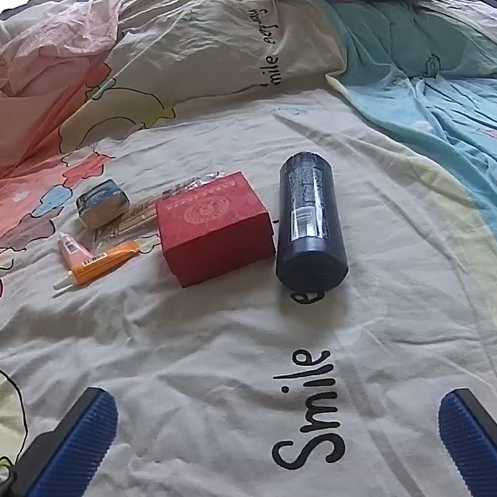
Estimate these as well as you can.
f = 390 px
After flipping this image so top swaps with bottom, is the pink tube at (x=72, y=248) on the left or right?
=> left
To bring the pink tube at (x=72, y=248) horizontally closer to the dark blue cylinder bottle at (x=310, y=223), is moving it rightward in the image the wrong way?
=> no
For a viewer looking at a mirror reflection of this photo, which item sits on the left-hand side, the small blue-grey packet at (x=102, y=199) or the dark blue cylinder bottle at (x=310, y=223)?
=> the dark blue cylinder bottle
